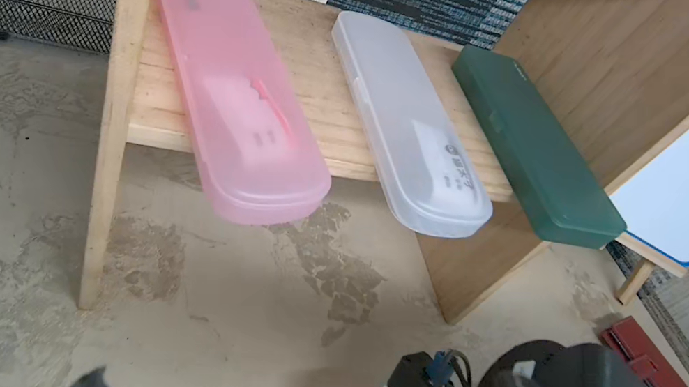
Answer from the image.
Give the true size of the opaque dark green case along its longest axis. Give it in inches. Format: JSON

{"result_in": 7.8}

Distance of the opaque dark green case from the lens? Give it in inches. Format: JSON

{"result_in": 13.2}

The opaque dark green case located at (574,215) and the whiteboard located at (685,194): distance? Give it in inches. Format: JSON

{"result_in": 15.9}

